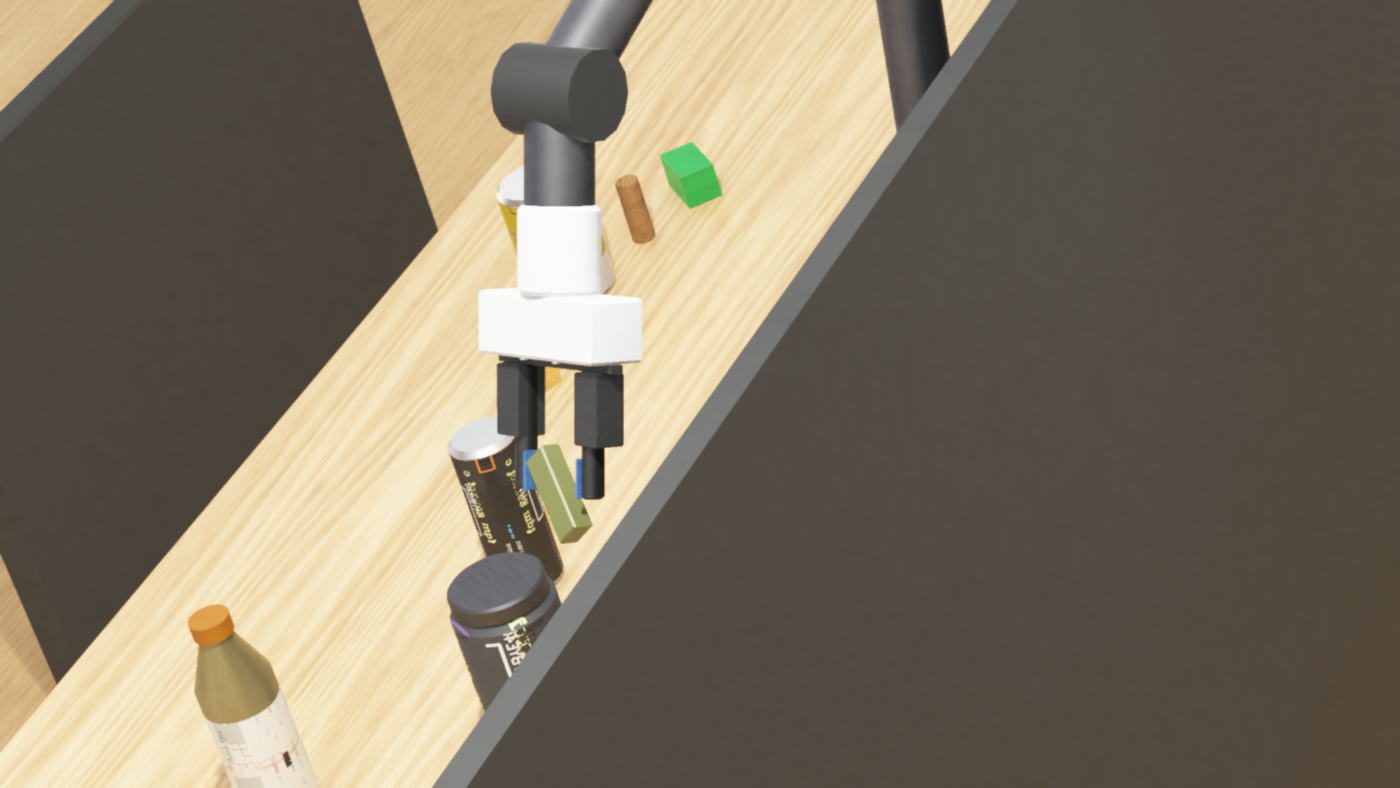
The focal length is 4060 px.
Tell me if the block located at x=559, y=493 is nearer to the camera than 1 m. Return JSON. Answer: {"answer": false}
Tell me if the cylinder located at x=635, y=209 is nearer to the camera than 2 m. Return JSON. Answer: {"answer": false}
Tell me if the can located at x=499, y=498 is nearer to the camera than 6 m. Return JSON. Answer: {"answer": true}
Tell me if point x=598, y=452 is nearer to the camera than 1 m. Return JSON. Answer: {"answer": false}
